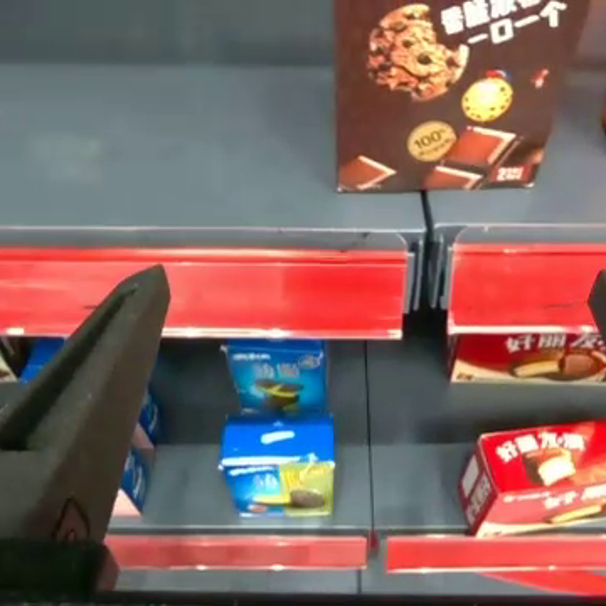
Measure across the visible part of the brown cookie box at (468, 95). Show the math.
True size ~ 8.2 cm
Opposite edges: (337, 95), (556, 95)
Apparent size = 556 - 337 = 219 px
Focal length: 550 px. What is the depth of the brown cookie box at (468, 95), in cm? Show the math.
Depth = focal length * true size / apparent size = 550 * 8.2 / 219 = 20.6 cm
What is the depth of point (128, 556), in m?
0.511
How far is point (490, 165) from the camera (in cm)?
23.0
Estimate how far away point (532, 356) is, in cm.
56.5
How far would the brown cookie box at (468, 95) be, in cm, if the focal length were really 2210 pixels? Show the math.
Depth = focal length * true size / apparent size = 2210 * 8.2 / 219 = 82.7 cm
